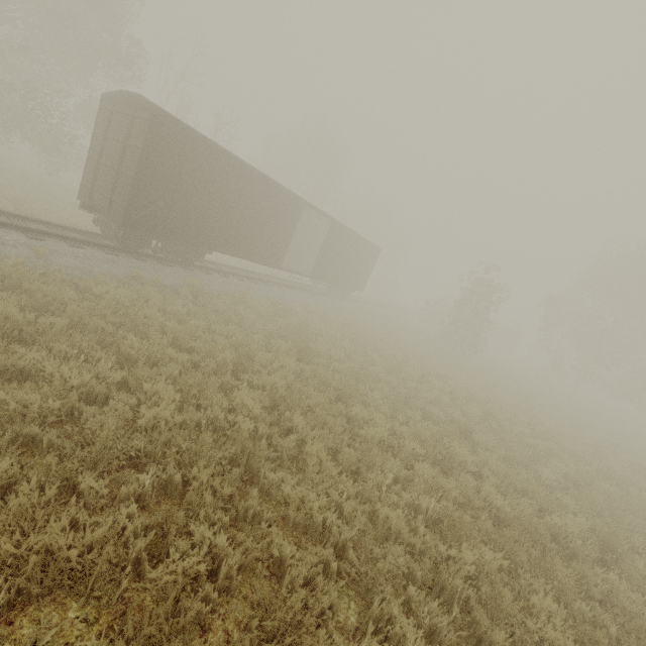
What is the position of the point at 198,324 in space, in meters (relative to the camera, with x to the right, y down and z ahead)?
(-3.63, 0.04, 9.41)

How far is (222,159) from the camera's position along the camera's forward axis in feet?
38.6

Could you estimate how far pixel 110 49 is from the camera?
1941 centimetres

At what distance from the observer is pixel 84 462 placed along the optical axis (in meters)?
3.69

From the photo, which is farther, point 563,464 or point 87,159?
point 87,159

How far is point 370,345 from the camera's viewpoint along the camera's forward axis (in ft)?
46.2

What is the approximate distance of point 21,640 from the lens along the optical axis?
96.0 inches

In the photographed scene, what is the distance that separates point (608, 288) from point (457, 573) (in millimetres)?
33759

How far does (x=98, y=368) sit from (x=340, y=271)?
17.7m

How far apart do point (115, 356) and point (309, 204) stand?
41.1ft

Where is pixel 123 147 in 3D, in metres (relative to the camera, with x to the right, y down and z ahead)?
(-6.21, -5.46, 10.06)

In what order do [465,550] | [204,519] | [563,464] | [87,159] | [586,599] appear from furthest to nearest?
1. [87,159]
2. [563,464]
3. [586,599]
4. [465,550]
5. [204,519]

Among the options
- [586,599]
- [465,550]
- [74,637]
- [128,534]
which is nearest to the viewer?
[74,637]

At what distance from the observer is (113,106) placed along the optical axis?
34.7ft

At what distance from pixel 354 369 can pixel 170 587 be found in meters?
8.33

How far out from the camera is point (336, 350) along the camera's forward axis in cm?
1159

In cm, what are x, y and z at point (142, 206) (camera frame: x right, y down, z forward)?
(-577, -373, 1034)

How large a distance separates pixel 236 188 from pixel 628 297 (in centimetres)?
3339

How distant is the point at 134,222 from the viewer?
1037 cm

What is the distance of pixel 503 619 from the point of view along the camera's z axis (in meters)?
3.84

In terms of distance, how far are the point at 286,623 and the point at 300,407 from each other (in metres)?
3.97

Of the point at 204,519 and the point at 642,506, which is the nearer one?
the point at 204,519
